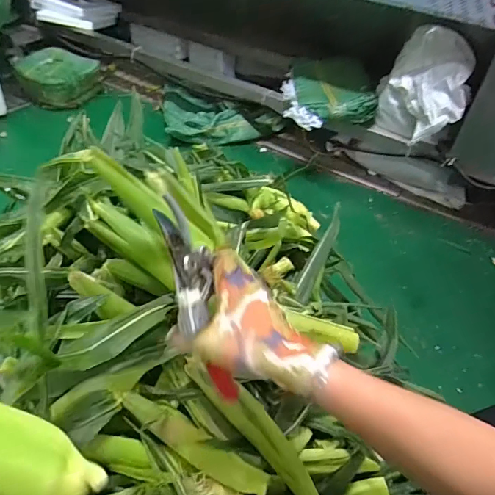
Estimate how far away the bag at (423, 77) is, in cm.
123.2
